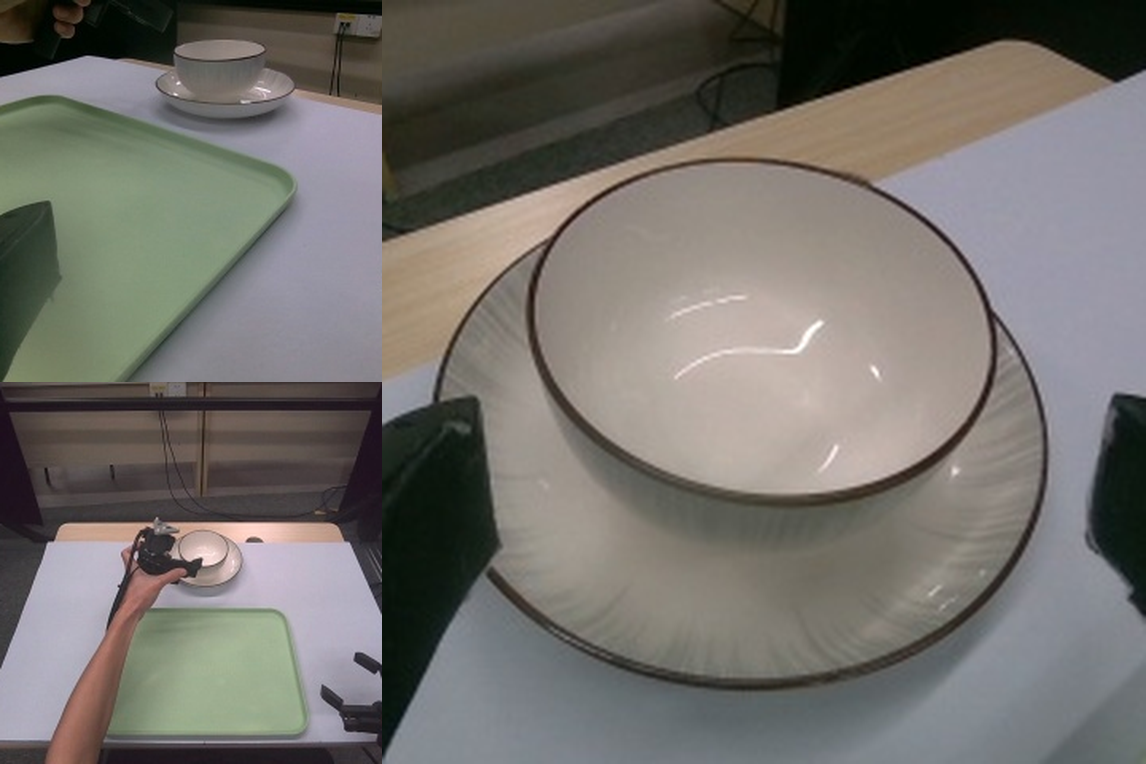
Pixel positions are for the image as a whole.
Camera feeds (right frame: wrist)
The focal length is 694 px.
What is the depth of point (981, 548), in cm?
18.6
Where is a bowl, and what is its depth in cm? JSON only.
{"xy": [762, 342], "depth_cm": 23.2}
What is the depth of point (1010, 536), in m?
0.181
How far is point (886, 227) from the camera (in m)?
0.199
